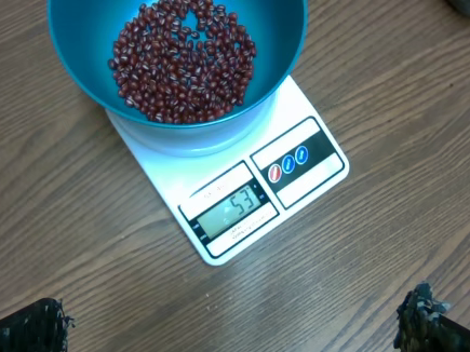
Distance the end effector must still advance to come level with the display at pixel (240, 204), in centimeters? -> 18.9 centimeters ahead.
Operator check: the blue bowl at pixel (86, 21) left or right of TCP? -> From what I can see, left.
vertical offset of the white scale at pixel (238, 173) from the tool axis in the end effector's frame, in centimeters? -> You'd move 4.1 centimeters down.
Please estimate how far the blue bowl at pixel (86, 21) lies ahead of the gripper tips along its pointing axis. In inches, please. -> Roughly 8.3 inches ahead of the tips.
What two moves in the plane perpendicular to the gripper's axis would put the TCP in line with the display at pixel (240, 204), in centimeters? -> Shift 0.4 centimeters right and 6.4 centimeters down.
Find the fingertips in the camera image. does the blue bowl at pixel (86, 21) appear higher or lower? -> In the camera image, the blue bowl at pixel (86, 21) appears higher than the fingertips.
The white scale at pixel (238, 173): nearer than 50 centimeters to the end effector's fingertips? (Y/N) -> Y
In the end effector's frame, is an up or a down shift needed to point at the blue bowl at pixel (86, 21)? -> Move up.
